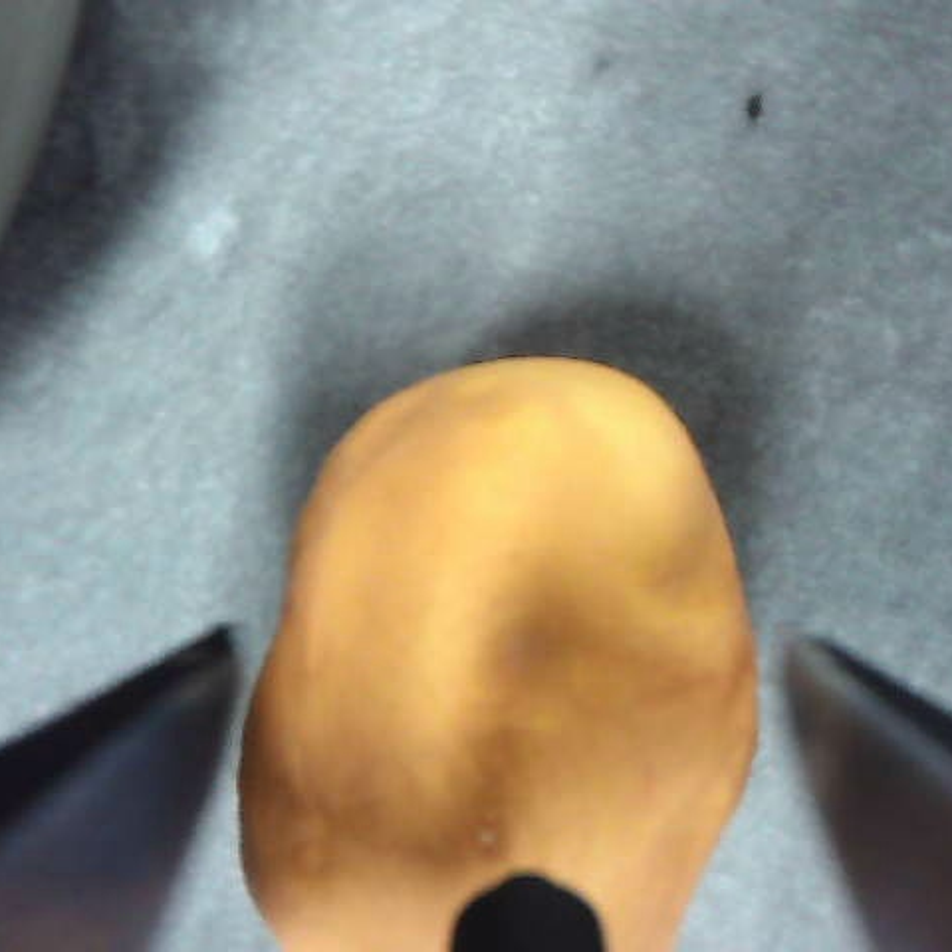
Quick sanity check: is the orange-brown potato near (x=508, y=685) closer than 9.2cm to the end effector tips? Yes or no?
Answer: Yes.
